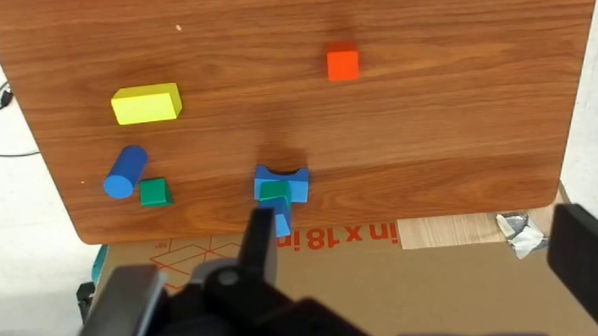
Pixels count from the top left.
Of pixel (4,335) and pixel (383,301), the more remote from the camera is pixel (4,335).
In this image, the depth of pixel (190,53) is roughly 517 millimeters.
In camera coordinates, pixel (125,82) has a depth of 537 millimeters.
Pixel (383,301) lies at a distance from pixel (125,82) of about 371 millimeters.
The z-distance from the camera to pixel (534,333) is 530 millimeters.
